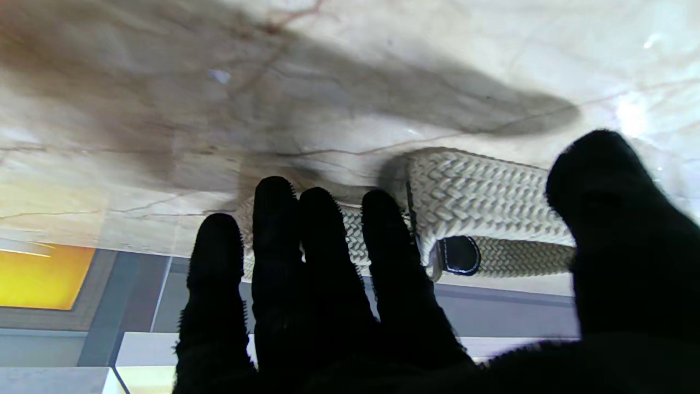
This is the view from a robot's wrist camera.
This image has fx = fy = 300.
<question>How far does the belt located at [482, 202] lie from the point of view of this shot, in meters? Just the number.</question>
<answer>0.11</answer>
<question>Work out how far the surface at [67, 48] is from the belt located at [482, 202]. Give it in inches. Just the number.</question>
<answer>5</answer>
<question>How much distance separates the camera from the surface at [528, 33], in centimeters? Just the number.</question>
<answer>7</answer>
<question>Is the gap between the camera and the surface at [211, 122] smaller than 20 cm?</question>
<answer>yes</answer>
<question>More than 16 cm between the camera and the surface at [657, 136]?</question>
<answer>no</answer>
